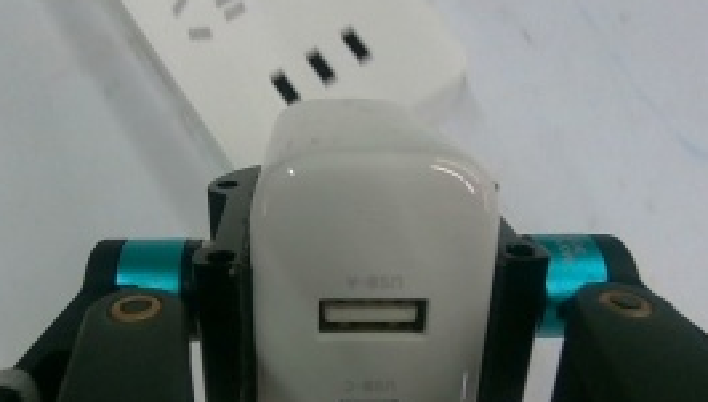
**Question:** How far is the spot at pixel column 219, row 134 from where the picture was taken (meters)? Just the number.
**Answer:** 0.188

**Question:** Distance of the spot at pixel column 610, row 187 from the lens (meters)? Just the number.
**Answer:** 0.222

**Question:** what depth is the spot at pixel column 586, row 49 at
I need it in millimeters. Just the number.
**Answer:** 238

